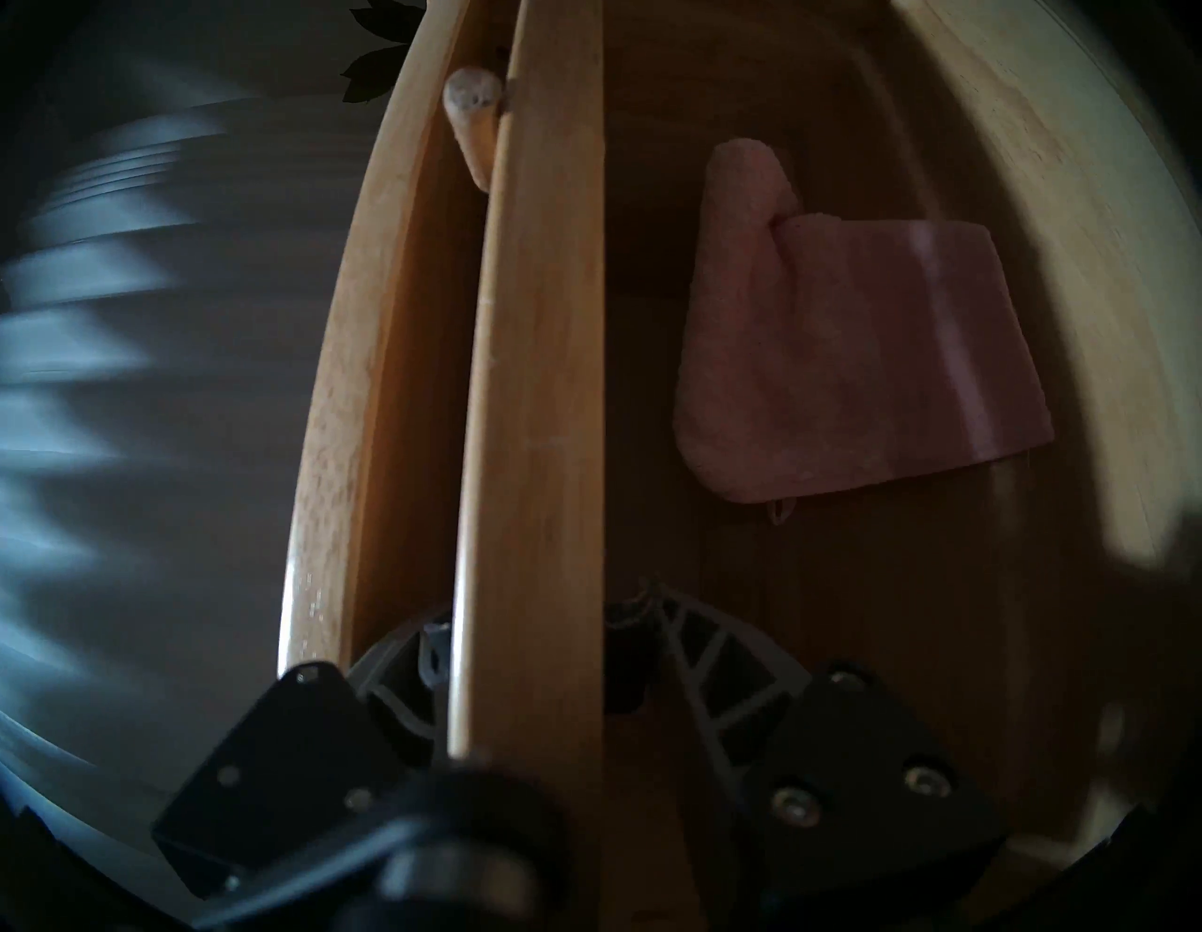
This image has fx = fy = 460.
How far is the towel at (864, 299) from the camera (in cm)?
20.3
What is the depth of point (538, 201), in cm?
7.8
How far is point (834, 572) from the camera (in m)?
0.227
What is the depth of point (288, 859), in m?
0.041
